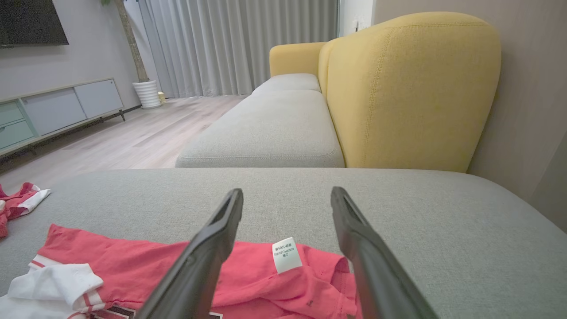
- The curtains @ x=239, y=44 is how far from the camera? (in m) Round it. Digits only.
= 3.4
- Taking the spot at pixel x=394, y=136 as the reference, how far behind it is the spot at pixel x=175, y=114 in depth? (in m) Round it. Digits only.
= 2.3
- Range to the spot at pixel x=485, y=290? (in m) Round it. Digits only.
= 0.2
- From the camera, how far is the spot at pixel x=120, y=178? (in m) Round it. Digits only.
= 0.5
